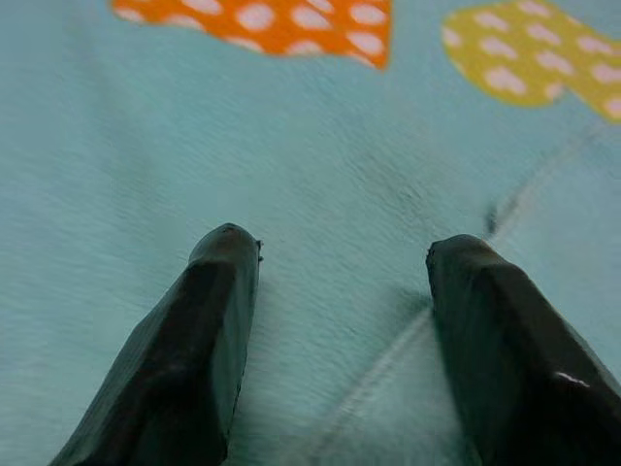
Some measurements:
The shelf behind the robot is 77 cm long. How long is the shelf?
77 cm
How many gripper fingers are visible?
Two gripper fingers are visible.
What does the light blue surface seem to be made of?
It seems to be made of soft fabric.
distance from camera to the spot seen at <535, 58>? Use a full sentence.
Measured from the camera, the spot seen at <535, 58> is 7.9 inches away.
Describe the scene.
Two dark gripper fingers reach in from the bottom of the view over a light blue fabric. Near the top, the fabric has an orange patch and a yellow patch, both with pale spots. A raised line, like a seam or crease, runs diagonally across the right side.
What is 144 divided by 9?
It is 16.
